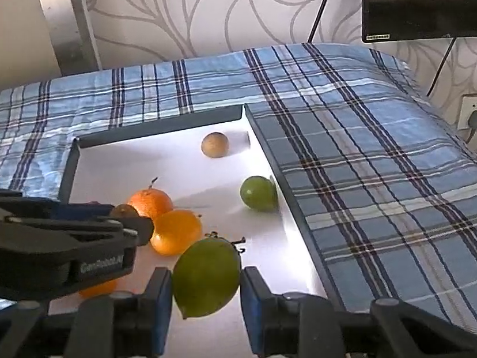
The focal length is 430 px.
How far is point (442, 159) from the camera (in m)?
0.366
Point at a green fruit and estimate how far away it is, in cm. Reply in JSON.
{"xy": [207, 271], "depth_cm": 14.2}
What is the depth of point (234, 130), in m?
0.419
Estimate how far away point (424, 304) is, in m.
0.243
